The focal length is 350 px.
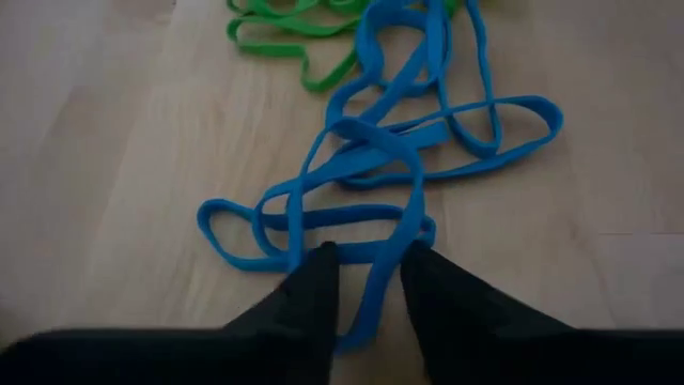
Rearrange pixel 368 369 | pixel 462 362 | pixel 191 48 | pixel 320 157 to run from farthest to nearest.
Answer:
1. pixel 191 48
2. pixel 320 157
3. pixel 368 369
4. pixel 462 362

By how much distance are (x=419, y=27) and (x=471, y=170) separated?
2.46 inches

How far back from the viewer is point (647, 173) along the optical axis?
0.094 m

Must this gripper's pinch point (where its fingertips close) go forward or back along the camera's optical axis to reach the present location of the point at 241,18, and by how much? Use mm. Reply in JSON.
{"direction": "forward", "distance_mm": 25}

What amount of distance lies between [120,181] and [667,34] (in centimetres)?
19.1

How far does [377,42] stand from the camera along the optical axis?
0.125m

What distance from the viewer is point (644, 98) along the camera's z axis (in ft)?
0.339

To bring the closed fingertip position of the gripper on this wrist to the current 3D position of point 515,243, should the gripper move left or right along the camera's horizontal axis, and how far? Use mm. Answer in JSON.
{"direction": "right", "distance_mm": 35}

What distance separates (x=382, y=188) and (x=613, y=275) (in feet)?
0.207

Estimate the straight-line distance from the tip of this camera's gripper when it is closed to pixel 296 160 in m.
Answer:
0.039

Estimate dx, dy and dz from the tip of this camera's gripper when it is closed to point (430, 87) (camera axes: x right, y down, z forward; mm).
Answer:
(19, -56, 7)

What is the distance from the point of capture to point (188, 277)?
0.100 metres

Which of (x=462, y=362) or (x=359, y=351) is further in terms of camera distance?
(x=359, y=351)

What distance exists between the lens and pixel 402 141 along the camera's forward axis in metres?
0.105

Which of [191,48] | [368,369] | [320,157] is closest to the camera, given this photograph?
[368,369]

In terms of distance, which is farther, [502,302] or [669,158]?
[669,158]

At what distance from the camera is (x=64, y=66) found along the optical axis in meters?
0.147

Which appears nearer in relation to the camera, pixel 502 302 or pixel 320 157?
pixel 502 302

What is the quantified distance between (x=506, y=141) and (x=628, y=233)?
3.9 centimetres

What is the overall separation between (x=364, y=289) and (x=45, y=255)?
0.106 metres

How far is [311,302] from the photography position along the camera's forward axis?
0.220 ft

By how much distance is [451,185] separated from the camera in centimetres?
10.0

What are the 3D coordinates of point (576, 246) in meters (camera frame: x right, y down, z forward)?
(0.060, 0.013, 0.089)

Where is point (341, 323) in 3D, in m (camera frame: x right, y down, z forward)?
(-0.001, 0.034, 0.092)

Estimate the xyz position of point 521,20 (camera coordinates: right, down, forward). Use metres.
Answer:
(0.062, -0.061, 0.120)

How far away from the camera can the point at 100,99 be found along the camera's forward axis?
0.137m

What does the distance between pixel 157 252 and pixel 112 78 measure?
0.273ft
